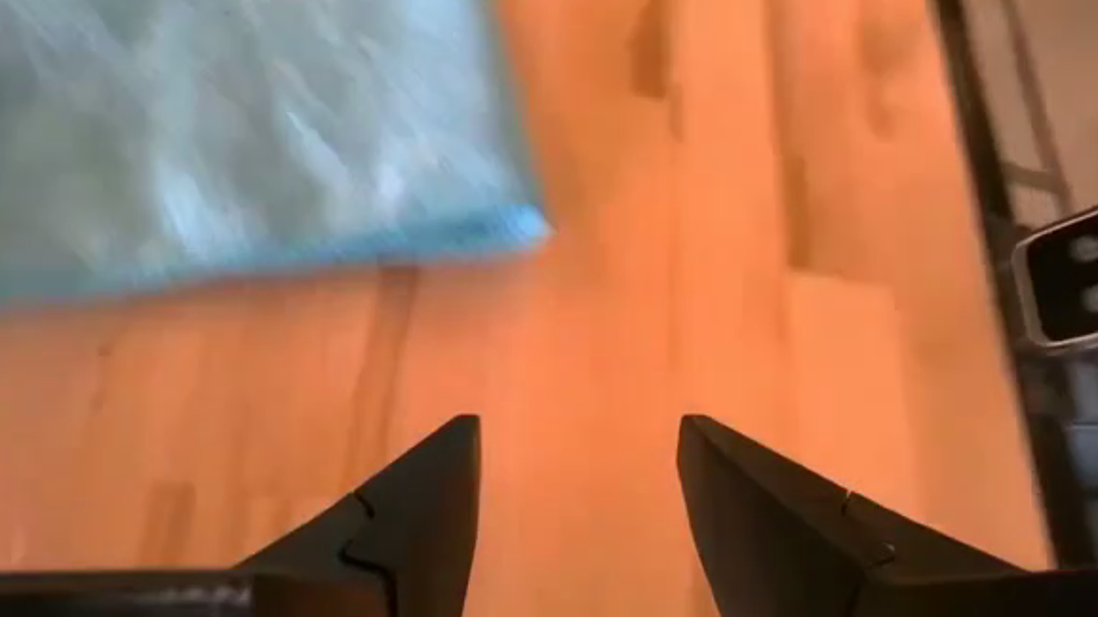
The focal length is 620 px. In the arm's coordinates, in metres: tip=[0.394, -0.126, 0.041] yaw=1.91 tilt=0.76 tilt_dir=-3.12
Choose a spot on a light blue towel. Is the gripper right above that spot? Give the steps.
Light blue towel: at (179, 136)
Spot straight below the gripper: (510, 487)
Error right in the image ≈ -0.095 m
Error up in the image ≈ 0.090 m
Image right, in the arm's axes = (cos(yaw), sin(yaw)) = (cos(1.91), sin(1.91)) = (-0.333, 0.943)
Image up, in the arm's axes = (-sin(yaw), cos(yaw)) = (-0.943, -0.333)
Move = error right × image right + error up × image up = -0.095 × (-0.333, 0.943) + 0.090 × (-0.943, -0.333) = (-0.053, -0.120) m
New position = tip + move = (0.394, -0.126) + (-0.053, -0.120) = (0.341, -0.246) m
Distance to move = √((-0.053)² + (-0.120)²) = 0.131 m
Lined up (within 0.02 m)? 0.131 ≥ 0.02, so no
